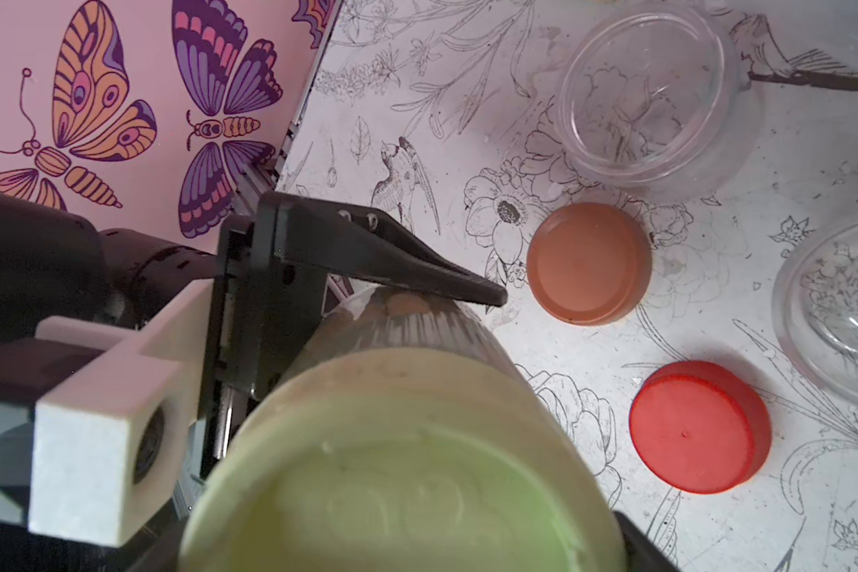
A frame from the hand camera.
1. Which vertical edge of the picture, left or right, is nearest to the red lid at (701, 428)?
right
2. Treating the image as a 2D array with row 0 at the bottom, is the brown lid at (586, 262) in a higher-numbered row than the red lid at (701, 428)?
yes
